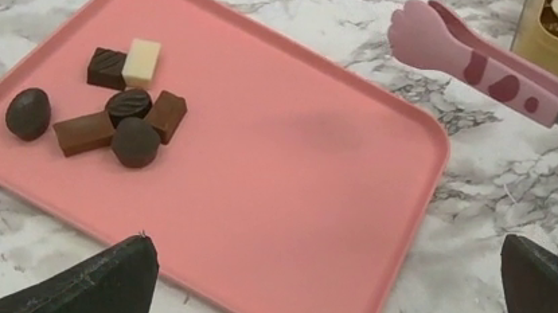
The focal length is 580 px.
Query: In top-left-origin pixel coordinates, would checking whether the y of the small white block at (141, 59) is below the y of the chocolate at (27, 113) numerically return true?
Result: yes
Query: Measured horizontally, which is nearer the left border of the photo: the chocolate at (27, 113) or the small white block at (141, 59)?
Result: the chocolate
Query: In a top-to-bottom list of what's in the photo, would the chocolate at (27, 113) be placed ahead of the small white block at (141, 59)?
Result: no
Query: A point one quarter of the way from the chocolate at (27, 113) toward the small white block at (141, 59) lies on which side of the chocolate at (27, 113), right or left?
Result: right
